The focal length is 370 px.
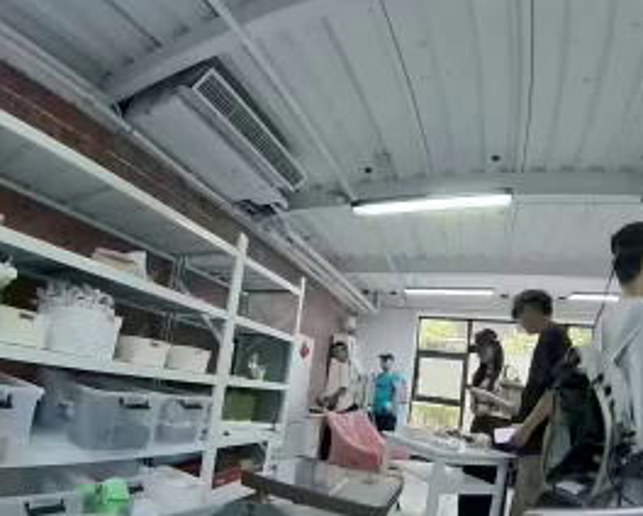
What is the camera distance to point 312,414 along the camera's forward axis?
374.1 centimetres

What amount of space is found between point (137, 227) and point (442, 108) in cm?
215.3

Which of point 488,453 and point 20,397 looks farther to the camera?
point 488,453

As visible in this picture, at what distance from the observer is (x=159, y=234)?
2.204 metres

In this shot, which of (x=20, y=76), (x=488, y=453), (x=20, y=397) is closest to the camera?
(x=20, y=397)

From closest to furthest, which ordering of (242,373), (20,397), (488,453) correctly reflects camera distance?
(20,397), (488,453), (242,373)

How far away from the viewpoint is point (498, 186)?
3040 millimetres

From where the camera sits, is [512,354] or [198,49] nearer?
[198,49]

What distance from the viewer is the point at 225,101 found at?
218.1cm

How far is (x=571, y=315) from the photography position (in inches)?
223.95

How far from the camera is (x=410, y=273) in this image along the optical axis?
5.136 meters

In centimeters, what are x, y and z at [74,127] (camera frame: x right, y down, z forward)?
(-148.6, -88.9, 195.9)

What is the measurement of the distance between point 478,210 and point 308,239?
1990 millimetres

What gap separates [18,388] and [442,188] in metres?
3.224

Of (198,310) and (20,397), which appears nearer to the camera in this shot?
(20,397)

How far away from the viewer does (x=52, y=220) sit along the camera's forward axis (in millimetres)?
1763

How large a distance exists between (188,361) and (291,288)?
1.307 metres

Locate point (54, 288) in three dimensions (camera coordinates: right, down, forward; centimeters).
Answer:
(-117.3, 9.7, 135.4)

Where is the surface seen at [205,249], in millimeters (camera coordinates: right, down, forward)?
(-777, -73, 2423)

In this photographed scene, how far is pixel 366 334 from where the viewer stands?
21.580 ft

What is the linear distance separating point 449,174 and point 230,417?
8.983ft

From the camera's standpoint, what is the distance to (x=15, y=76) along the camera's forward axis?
159.3 cm

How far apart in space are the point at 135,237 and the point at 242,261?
30.09 inches
